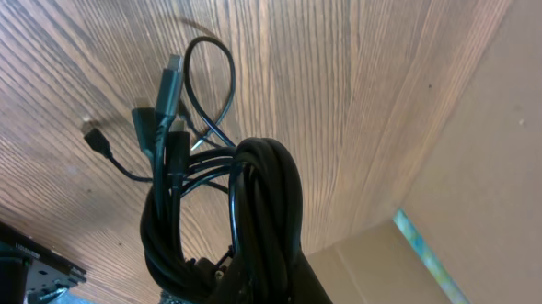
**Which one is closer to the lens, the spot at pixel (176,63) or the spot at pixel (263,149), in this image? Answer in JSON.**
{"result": "spot at pixel (263,149)"}

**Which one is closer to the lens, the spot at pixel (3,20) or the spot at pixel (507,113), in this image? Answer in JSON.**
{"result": "spot at pixel (3,20)"}

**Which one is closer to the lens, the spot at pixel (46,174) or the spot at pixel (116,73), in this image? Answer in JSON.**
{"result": "spot at pixel (116,73)"}

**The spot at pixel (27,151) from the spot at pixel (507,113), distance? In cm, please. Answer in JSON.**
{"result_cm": 67.8}

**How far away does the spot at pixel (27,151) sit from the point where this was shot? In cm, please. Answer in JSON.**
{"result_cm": 31.0}

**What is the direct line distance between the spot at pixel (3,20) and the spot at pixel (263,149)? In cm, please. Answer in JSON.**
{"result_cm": 25.8}

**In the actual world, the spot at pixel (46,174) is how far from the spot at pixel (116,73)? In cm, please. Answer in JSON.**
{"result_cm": 15.6}

